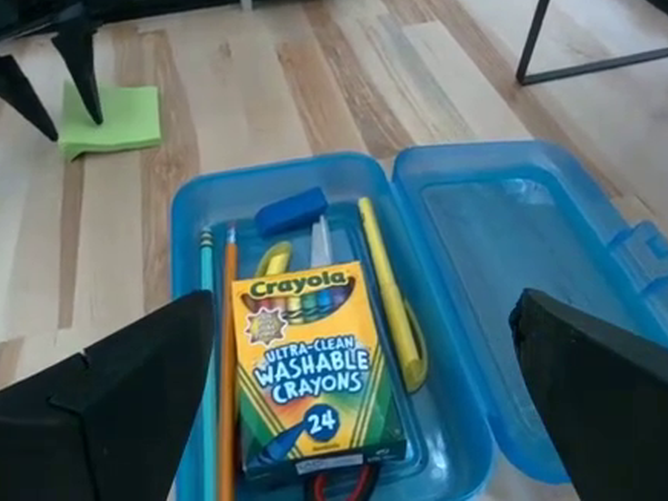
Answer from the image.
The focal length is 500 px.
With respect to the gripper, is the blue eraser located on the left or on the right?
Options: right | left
left
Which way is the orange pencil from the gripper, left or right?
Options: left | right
left
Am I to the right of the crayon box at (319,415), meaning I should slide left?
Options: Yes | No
Yes
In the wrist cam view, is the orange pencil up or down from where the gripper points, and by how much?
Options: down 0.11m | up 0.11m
down 0.11m
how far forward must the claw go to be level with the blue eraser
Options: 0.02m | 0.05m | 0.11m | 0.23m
0.23m
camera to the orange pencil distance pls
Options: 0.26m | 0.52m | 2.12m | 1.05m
0.26m
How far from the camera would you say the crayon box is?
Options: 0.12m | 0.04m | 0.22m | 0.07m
0.22m
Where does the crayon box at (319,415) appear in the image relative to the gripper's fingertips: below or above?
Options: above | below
below
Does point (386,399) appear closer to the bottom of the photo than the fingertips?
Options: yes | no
yes
